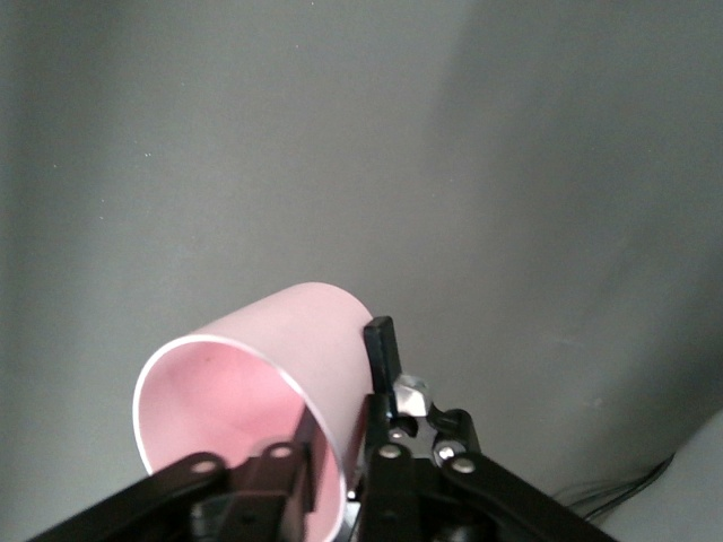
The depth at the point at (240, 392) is 195 millimetres.
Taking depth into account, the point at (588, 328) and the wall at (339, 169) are 425 millimetres apart.
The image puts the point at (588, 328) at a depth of 633 millimetres.
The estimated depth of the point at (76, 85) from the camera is 459 millimetres.
